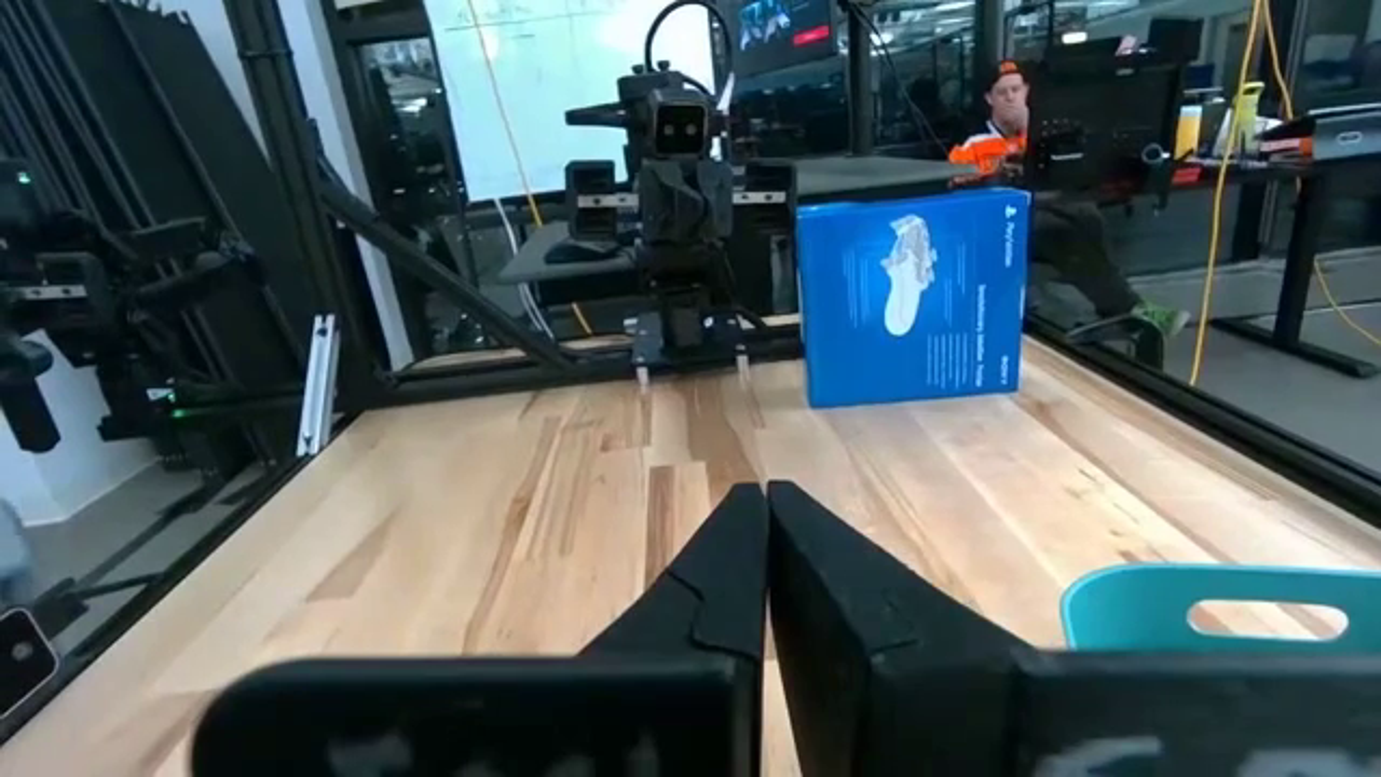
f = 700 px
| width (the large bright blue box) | 19 cm. |
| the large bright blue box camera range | 57 cm. |
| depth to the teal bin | 25 cm. |
